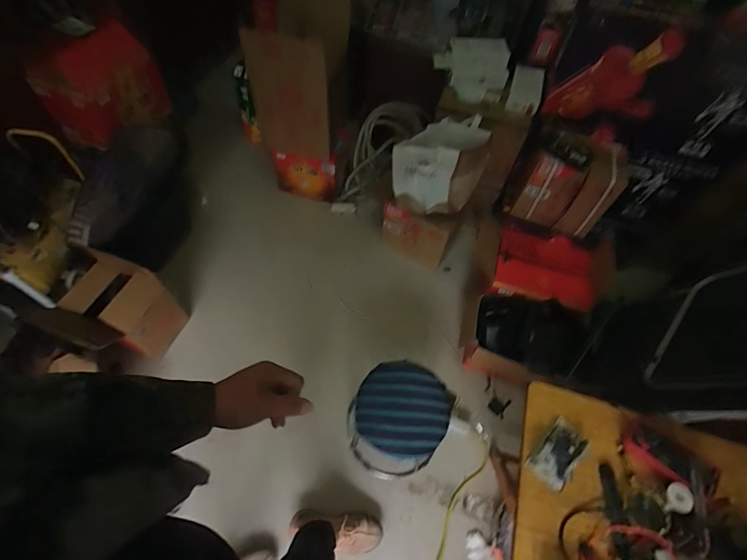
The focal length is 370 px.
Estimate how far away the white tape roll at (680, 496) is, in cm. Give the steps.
Endpoints: (679, 482), (680, 514)
Actual span ≈ 6.9 cm
Span in the image = √((680 − 679)² + (514 − 482)²) = 32 px
Distance = focal length × actual span ÷ span in the image = 370 × 6.9 ÷ 32 = 79.8 cm
